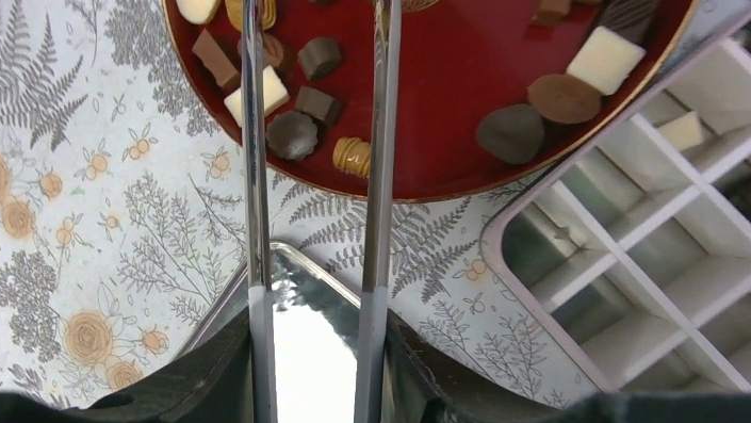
Spatially speaking, is the red round tray at (474, 50) on the right-hand side of the gripper?
Answer: yes
Estimate from the photo: is the chocolate at (321, 52) within 10 in of the gripper's fingertips in a straight line?
Answer: yes
